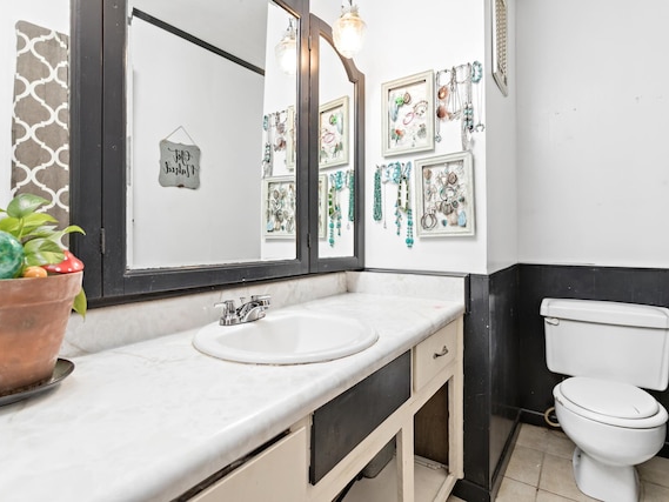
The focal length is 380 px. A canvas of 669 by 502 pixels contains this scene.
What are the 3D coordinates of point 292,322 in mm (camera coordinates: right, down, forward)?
(-142, 240, 1271)

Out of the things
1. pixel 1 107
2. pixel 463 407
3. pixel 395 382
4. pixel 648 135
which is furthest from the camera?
pixel 648 135

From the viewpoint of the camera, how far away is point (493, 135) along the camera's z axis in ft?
5.32

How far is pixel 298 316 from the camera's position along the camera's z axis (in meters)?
1.29

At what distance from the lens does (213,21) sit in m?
1.19

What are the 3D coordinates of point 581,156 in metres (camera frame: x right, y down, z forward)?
(1.26, -0.48, 1.95)

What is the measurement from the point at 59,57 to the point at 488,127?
1424mm

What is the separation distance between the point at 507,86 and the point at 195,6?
4.80ft

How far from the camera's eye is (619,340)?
169 cm

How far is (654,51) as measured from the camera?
180cm

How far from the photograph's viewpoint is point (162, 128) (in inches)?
41.5

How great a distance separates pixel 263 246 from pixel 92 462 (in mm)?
982

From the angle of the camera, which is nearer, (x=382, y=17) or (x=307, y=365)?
(x=307, y=365)

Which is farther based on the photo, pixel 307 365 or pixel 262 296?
pixel 262 296

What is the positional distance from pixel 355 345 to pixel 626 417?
3.90 feet

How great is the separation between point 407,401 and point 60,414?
2.81ft

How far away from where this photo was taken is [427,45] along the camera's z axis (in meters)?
1.65

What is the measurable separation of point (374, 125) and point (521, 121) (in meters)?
0.90

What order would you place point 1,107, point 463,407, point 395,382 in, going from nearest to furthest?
1. point 1,107
2. point 395,382
3. point 463,407

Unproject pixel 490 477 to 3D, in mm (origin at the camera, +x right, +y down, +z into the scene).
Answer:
(615, 894, 1501)

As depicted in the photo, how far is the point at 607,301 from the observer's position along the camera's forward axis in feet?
6.20

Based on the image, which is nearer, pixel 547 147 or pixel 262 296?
pixel 262 296

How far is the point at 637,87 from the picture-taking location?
183 centimetres
